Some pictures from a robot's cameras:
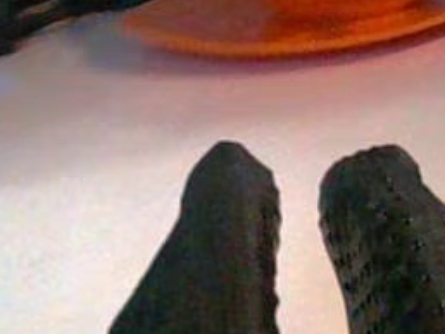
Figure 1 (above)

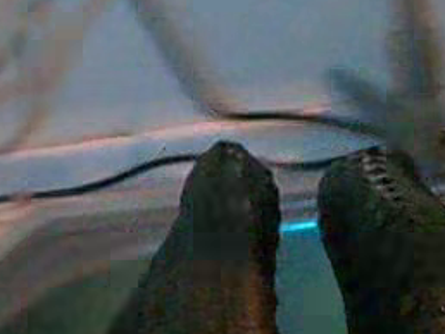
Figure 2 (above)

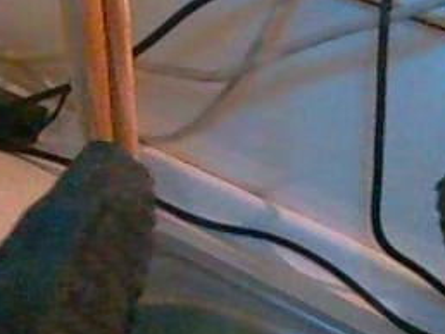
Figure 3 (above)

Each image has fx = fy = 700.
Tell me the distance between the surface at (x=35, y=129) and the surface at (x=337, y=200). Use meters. 0.234 m.
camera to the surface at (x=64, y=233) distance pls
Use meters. 0.076 m.
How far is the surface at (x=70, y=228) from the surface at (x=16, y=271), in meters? 0.008 m.
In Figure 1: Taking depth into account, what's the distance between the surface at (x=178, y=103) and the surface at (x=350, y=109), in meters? 0.079 m.
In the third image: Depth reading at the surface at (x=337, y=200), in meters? 0.488 m.
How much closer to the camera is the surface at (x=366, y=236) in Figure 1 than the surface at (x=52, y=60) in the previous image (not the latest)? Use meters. 0.418 m.
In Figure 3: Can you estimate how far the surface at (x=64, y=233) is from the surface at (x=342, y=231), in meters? 0.428 m.
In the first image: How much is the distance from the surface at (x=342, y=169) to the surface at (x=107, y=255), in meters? 0.123 m.
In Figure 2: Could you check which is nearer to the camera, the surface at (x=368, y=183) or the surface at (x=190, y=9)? The surface at (x=368, y=183).
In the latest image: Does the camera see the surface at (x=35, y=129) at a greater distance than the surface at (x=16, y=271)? Yes.
